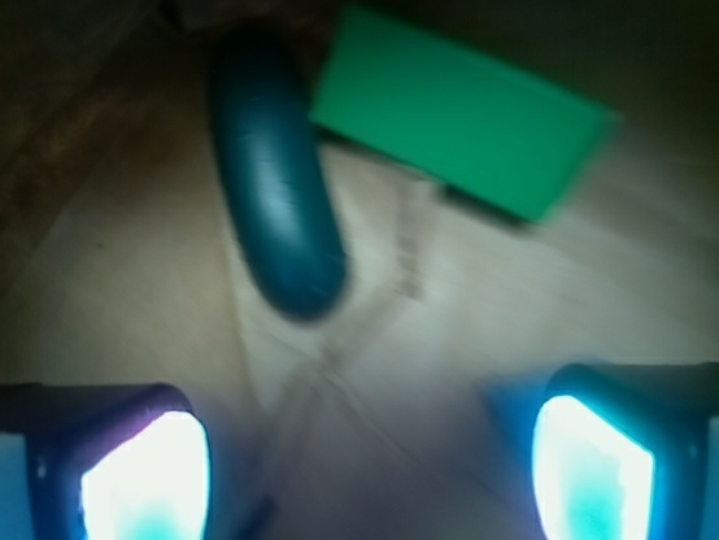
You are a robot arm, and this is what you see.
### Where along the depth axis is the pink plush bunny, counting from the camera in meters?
There isn't a pink plush bunny in this view.

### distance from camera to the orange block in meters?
The camera can't see the orange block from here.

### Where in the image do you see the green block, and how far from the camera (in meters)?
(461,113), 0.093 metres

### Estimate how far from the lens the point at (260,239) is. (in meters)
The depth of the point at (260,239) is 0.094 metres.

